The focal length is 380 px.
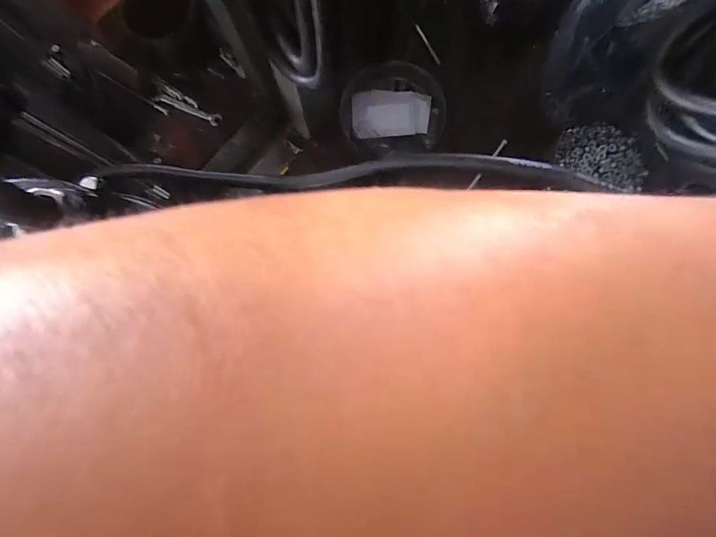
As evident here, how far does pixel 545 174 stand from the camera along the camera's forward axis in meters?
0.158

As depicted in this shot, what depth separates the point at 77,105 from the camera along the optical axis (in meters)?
0.448

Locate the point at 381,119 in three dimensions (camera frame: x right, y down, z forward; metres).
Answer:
(0.032, -0.200, 0.510)

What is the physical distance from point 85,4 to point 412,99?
48.0 centimetres

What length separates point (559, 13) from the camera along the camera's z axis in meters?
0.462

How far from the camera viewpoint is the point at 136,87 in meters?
0.540

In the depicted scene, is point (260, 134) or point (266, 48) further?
point (260, 134)

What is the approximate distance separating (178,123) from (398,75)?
32.7 cm

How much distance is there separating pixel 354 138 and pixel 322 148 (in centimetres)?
4.5

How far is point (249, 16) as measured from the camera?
45.4cm

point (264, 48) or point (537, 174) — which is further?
point (264, 48)

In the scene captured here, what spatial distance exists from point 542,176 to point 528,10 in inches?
17.85

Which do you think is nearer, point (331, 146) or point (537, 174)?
point (537, 174)

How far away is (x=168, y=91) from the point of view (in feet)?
1.777

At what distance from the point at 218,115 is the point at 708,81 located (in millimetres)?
530

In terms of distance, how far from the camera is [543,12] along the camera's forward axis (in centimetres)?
47.1

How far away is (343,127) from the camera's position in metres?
0.501

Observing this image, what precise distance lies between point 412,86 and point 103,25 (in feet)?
1.532

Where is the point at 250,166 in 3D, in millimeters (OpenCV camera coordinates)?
(-149, -141, 524)

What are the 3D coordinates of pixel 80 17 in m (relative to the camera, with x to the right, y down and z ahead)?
(-0.391, -0.353, 0.534)

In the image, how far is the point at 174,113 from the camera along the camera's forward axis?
1.808ft
